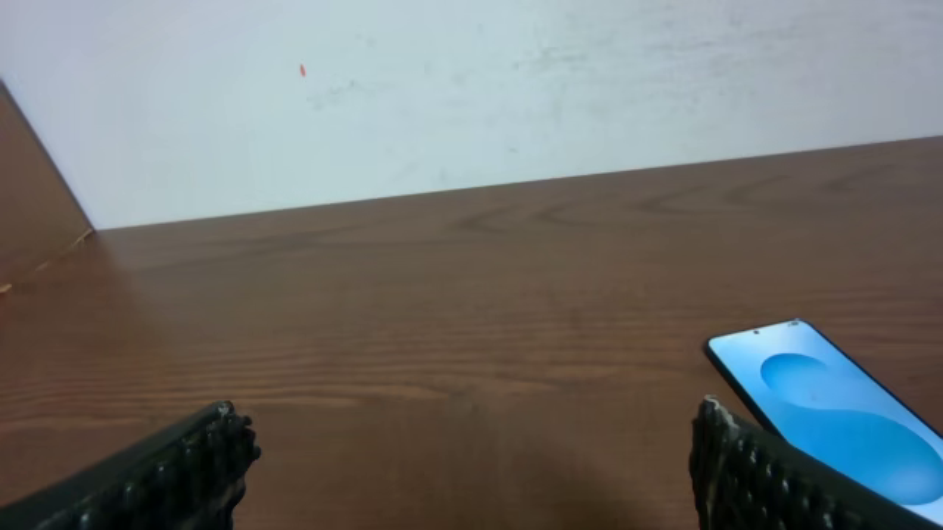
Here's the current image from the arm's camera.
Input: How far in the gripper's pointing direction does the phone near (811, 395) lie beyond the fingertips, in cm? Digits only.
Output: 14
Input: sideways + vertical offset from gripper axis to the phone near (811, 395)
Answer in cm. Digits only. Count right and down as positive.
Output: (20, 12)
